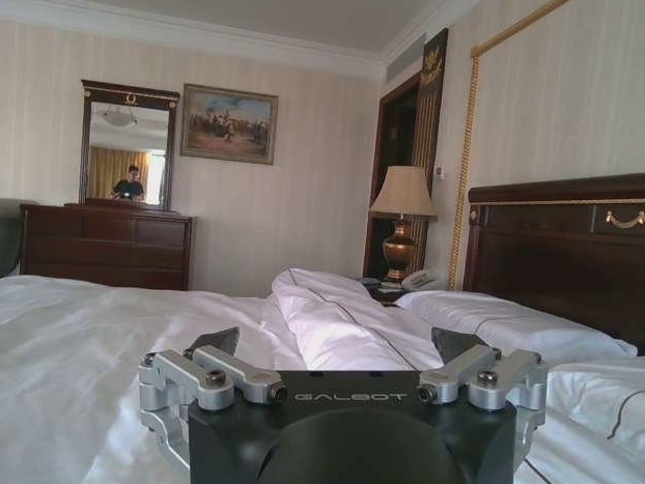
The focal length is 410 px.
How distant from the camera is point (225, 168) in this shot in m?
3.53

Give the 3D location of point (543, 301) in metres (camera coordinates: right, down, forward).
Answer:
(0.887, 0.237, 1.630)

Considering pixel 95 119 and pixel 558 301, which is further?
pixel 95 119

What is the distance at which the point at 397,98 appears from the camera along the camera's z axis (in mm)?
3370

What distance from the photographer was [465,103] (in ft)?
7.74

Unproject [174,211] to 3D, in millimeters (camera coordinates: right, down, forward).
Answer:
(-1261, -257, 3447)

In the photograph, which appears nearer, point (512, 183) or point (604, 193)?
point (604, 193)

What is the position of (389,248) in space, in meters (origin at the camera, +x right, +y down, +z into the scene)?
(0.415, 0.039, 2.535)

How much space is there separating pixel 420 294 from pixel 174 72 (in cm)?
282.7

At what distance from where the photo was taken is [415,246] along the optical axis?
8.269 ft

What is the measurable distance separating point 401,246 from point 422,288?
0.41 metres

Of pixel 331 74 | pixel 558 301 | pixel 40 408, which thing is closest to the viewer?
pixel 40 408

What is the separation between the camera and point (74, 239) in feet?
9.39

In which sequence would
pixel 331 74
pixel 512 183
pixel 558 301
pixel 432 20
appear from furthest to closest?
pixel 331 74
pixel 432 20
pixel 512 183
pixel 558 301

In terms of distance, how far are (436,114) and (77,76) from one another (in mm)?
2811

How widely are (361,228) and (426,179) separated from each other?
121.3cm

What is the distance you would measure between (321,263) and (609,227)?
2.62 m

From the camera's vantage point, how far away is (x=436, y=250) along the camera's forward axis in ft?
8.43

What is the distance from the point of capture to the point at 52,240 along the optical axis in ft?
9.28

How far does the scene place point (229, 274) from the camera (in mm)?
3603

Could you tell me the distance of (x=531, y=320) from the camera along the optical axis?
1.39 m

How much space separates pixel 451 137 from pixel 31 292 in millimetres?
2243

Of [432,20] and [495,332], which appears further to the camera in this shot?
[432,20]
